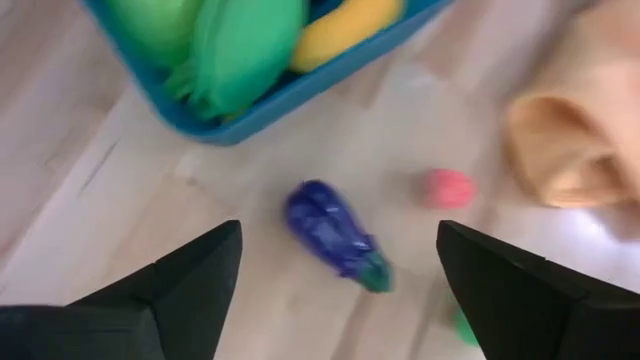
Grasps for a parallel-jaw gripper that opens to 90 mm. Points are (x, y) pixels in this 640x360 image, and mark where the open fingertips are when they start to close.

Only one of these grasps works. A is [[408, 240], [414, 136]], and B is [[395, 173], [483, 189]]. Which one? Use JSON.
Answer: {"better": "B", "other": "slips"}

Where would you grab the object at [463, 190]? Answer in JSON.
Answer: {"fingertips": [[432, 154], [447, 225]]}

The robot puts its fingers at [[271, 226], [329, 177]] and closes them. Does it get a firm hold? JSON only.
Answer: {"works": true}

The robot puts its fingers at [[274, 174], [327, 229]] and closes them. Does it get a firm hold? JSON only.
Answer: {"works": false, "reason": "finger_hits_object"}

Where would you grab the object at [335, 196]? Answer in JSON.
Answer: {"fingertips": [[301, 272], [365, 211]]}

